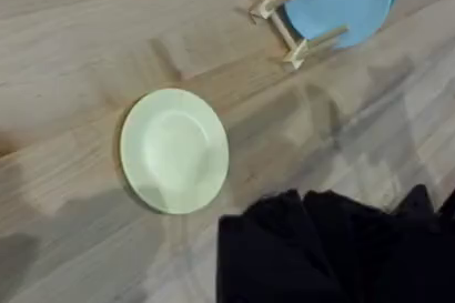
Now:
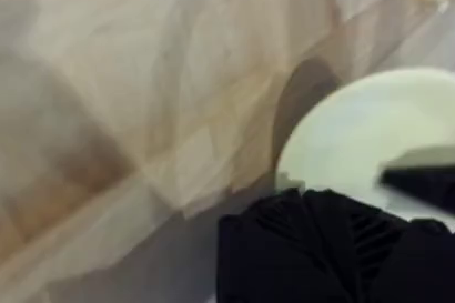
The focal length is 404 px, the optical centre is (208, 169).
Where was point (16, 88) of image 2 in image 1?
out of view
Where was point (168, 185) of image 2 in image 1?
[44, 158]
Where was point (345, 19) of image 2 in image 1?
[187, 78]
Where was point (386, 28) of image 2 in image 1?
[239, 82]
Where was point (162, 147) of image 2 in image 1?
[39, 138]
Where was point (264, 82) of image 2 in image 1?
[114, 111]
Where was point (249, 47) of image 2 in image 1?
[97, 93]
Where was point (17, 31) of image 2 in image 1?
out of view
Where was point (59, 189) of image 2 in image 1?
out of view
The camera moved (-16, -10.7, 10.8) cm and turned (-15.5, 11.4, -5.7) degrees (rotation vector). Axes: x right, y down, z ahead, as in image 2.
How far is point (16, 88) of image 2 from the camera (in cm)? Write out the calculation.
In image 1: out of view, so can't triangulate
Depth ~ 10.5 cm
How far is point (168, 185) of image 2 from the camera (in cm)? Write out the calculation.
In image 1: (44, 158)
Lens distortion: small
Without the rotation = (44, 158) rotated by (15.5, -11.4, 5.7) degrees = (-64, 13)
Disparity in x = -64 - 168 = -232 px
Pixels from centre = -64 - 208 = -272 px
Depth = (focal length * move right - pixels from centre * move ahead) / disparity = (404 * (-16) - (-272) * 10.8) / (-232) = (-6464 - (-2937.6)) / (-232) = -3526.4 / (-232) = 15.2 cm
